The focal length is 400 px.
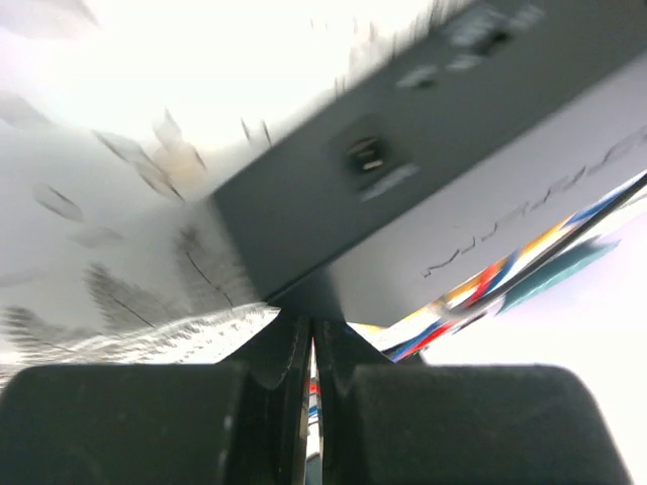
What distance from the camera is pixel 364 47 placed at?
64mm

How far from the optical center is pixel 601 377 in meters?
0.661

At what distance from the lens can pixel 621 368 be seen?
2.108 feet

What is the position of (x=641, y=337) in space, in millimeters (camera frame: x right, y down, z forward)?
(520, 146, 625)

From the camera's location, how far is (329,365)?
7.5 centimetres

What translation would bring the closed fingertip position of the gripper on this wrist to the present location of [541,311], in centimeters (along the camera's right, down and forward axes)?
(41.7, 10.3, 57.4)

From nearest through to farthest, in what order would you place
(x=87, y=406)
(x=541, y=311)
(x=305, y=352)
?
1. (x=87, y=406)
2. (x=305, y=352)
3. (x=541, y=311)

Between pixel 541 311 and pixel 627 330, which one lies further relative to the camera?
pixel 541 311

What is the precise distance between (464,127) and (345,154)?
20 millimetres

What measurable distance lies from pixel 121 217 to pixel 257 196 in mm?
25

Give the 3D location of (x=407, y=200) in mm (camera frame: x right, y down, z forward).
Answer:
(16, -8, 67)

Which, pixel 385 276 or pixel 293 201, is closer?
pixel 293 201

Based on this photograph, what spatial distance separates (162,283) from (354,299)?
0.048 m

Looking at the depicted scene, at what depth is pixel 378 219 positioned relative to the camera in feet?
0.226

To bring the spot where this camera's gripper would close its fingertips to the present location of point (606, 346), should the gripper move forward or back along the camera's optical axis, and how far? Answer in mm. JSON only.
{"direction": "forward", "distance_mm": 507}

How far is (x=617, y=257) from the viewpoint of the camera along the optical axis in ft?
2.116

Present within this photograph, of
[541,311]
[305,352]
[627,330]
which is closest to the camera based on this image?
[305,352]

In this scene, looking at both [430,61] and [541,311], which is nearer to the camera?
[430,61]

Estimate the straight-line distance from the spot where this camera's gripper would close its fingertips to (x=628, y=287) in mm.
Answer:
705

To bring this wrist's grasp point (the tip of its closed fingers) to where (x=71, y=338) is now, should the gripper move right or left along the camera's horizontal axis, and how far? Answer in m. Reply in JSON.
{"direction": "left", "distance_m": 0.061}

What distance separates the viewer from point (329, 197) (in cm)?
7.1

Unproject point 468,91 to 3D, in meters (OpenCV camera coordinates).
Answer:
(0.025, -0.025, 0.065)

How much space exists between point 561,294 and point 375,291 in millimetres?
738

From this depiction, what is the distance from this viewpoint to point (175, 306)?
112mm

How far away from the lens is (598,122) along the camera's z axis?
71mm

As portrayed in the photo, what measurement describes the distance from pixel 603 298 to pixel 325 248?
76.4 cm

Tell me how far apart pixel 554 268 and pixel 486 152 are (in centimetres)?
57.9
